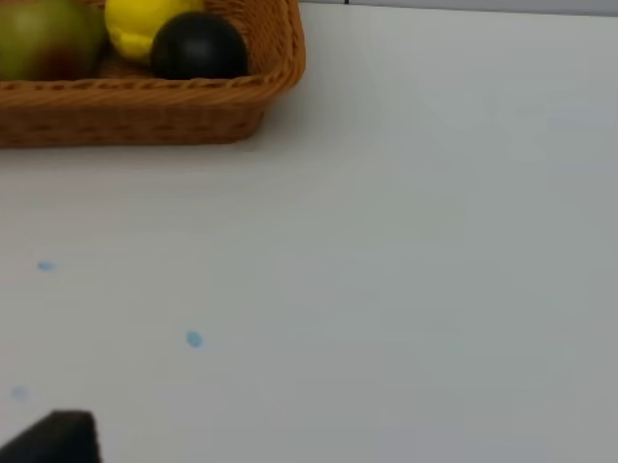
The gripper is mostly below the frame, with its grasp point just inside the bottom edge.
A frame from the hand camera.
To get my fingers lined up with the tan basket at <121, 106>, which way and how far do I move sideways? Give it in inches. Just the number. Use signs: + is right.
-6.2
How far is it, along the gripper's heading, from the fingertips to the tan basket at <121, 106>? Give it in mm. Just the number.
375
